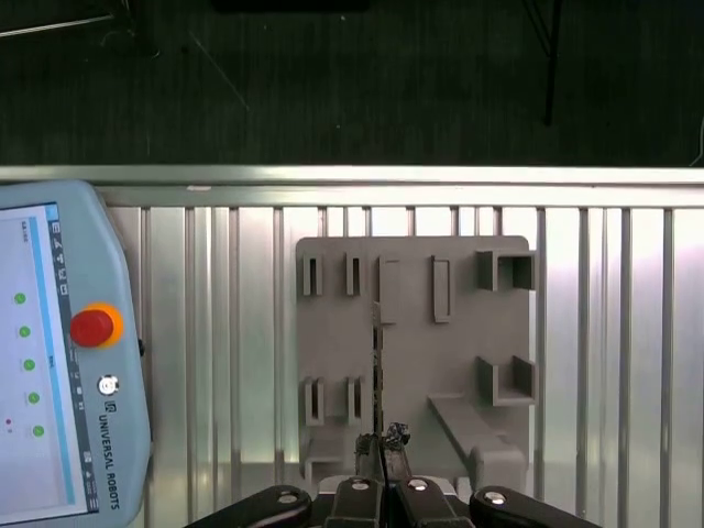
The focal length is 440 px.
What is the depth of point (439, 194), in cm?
39.3
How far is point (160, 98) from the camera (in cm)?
119.3
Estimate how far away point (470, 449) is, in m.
0.28
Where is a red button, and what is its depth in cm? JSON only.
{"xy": [91, 327], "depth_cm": 33.3}
